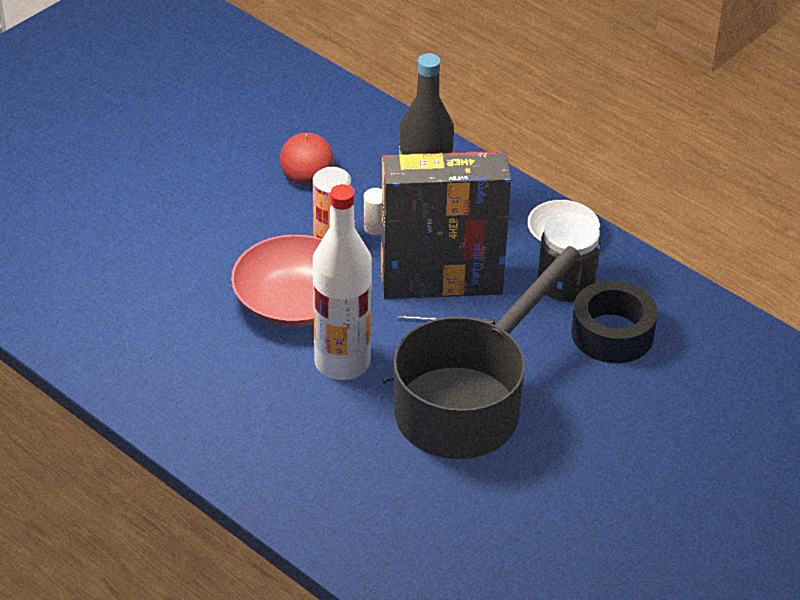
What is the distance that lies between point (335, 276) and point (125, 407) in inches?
13.40

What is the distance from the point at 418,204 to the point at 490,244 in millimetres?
128

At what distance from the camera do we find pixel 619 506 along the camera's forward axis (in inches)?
101.54

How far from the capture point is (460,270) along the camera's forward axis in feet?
9.243

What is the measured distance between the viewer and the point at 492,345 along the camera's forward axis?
2697 millimetres

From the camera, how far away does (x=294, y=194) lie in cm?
300.4

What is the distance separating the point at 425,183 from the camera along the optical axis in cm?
270.2

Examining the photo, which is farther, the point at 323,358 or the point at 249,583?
the point at 249,583

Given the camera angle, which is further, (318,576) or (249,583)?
(249,583)

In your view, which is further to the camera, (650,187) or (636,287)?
(650,187)

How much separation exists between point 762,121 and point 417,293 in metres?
1.495

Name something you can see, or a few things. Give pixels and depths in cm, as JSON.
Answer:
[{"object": "jar", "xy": [576, 237], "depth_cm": 279.1}]

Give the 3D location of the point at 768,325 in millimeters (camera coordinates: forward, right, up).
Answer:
(2822, 512, -35)

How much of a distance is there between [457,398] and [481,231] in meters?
0.237

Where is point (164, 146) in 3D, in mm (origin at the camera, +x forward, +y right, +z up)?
(3079, -357, 233)

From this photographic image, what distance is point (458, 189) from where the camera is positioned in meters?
2.714

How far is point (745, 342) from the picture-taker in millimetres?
2797

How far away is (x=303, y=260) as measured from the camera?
2.877m
